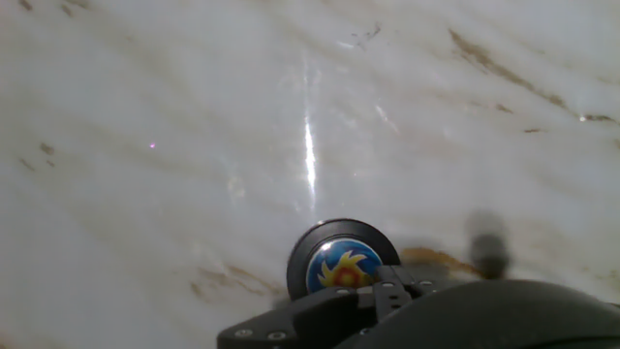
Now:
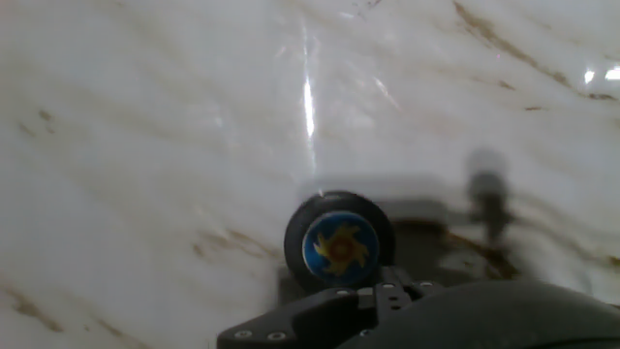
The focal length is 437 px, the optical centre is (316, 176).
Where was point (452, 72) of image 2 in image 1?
[451, 98]
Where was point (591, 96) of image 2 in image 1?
[588, 117]
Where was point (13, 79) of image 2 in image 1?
[12, 114]
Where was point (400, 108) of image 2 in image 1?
[401, 134]
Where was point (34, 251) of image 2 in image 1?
[24, 291]
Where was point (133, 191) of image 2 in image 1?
[130, 225]
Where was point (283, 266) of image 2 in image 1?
[285, 298]
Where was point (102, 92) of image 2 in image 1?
[101, 126]
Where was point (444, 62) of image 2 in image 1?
[441, 88]
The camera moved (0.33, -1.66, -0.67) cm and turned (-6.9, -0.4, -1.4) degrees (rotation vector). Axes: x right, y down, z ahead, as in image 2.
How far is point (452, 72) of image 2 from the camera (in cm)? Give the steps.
Match in image 1: (451, 98)
Lens distortion: small
Corrected for the turn = (451, 98) rotated by (6.9, 0.4, 1.4) degrees = (461, 46)
Parallax in y = 46 - 72 = -26 px
Pixels from centre = 46 - 176 = -130 px
Depth = (focal length * move down - pixels from centre * move ahead) / parallax = (437 * (-1.66) - (-130) * (-0.67)) / (-26) = (-725.42 - 87.1) / (-26) = -812.52 / (-26) = 31.3 cm
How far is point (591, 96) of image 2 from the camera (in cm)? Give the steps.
Match in image 1: (588, 117)
Lens distortion: small
Corrected for the turn = (588, 117) rotated by (6.9, 0.4, 1.4) degrees = (601, 69)
Parallax in y = 69 - 96 = -27 px
Pixels from centre = 69 - 176 = -107 px
Depth = (focal length * move down - pixels from centre * move ahead) / parallax = (437 * (-1.66) - (-107) * (-0.67)) / (-27) = (-725.42 - 71.69) / (-27) = -797.11 / (-27) = 29.5 cm
